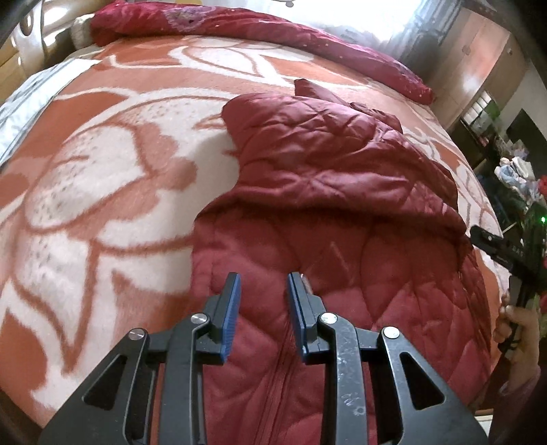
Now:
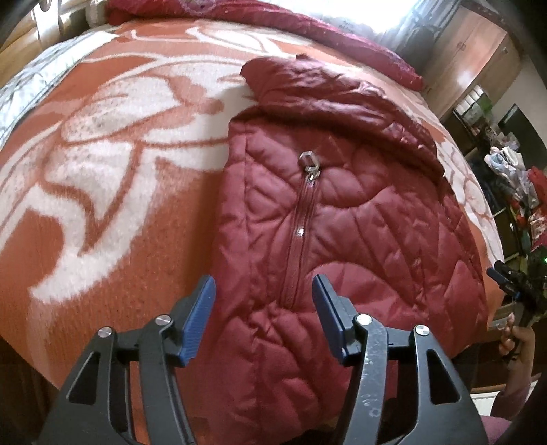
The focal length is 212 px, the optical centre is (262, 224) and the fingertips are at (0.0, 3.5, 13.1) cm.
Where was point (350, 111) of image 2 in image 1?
[364, 185]
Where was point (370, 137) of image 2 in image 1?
[386, 215]
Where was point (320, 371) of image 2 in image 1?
out of view
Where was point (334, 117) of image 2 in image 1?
[342, 202]
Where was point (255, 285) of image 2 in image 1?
out of view
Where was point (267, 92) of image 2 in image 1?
[248, 163]
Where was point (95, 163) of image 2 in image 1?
[55, 271]
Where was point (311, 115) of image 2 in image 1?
[309, 203]
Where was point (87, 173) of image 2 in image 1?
[48, 284]
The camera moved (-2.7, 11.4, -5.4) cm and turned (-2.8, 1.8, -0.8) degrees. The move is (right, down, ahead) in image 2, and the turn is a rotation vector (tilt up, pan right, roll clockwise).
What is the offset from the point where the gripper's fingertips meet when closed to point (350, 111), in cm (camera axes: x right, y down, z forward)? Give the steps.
Same point in image 1: (364, 185)
Lens distortion: too large to triangulate
Depth ≈ 25.0 cm
Right of the camera ≈ 12.5 cm
Down from the camera ≈ -16.1 cm
Offset = (right, down, depth) - fingertips = (12.5, -16.1, 25.0) - (0.0, 3.5, 13.1) = (12.5, -19.6, 11.9) cm
Between the fingers? no
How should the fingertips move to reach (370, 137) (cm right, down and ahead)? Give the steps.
Same point in image 1: (386, 215)
Lens distortion: too large to triangulate
Depth ≈ 26.5 cm
Right of the camera ≈ 15.9 cm
Down from the camera ≈ -12.9 cm
Offset = (right, down, depth) - fingertips = (15.9, -12.9, 26.5) - (0.0, 3.5, 13.1) = (15.9, -16.4, 13.4) cm
Between the fingers? no
